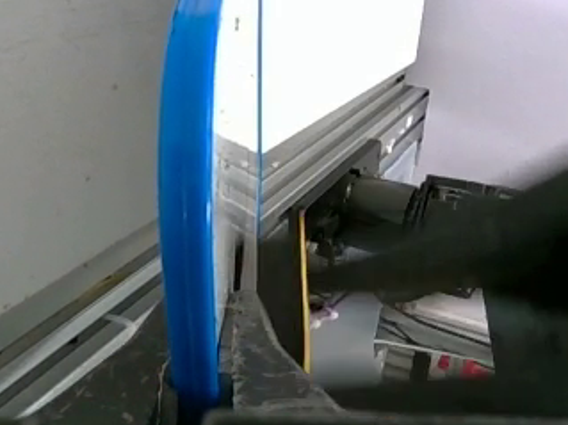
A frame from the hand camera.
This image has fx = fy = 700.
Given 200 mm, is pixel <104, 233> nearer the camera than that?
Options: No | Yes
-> No
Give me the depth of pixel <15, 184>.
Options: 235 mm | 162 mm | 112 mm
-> 235 mm
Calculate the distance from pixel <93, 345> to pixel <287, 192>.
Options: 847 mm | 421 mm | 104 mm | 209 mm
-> 209 mm
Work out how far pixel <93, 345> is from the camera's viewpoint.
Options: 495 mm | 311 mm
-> 311 mm
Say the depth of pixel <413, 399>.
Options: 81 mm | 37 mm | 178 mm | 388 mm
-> 178 mm
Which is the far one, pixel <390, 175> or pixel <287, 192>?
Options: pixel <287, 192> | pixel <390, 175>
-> pixel <390, 175>
